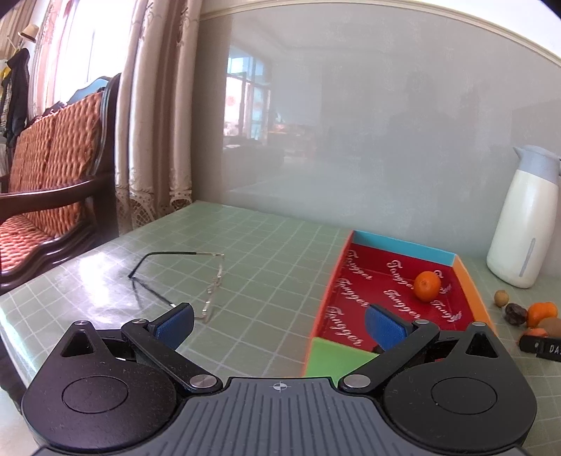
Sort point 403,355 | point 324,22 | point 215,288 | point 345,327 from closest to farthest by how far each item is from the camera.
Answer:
point 403,355 → point 345,327 → point 215,288 → point 324,22

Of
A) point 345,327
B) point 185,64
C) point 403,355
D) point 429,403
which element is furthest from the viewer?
point 185,64

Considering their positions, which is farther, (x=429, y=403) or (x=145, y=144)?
(x=145, y=144)

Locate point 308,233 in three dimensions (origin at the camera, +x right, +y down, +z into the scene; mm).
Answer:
(52, -18, 488)

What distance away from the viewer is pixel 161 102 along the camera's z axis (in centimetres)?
53.3

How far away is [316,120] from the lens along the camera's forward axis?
0.517 meters

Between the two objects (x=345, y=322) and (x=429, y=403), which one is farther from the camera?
(x=345, y=322)

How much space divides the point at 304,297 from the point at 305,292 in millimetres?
14

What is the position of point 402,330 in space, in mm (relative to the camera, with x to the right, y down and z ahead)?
(50, 36, 96)

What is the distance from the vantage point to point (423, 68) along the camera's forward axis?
38.7 centimetres

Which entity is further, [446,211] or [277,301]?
[446,211]

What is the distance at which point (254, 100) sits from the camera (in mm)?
548

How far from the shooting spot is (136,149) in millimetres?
525

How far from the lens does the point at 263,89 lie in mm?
530

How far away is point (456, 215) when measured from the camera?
46.5 centimetres

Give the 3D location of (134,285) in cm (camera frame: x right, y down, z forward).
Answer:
(-17.9, 5.2, 28.3)

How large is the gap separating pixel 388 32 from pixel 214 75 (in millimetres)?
433

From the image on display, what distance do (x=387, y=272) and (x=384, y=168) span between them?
247 mm

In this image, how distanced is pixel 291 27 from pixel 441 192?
1.629ft

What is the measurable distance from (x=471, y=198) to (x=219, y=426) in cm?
58.8

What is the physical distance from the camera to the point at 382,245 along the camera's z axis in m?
0.357

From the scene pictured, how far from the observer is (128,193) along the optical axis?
1.891 feet

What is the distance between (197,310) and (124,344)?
19.0 cm
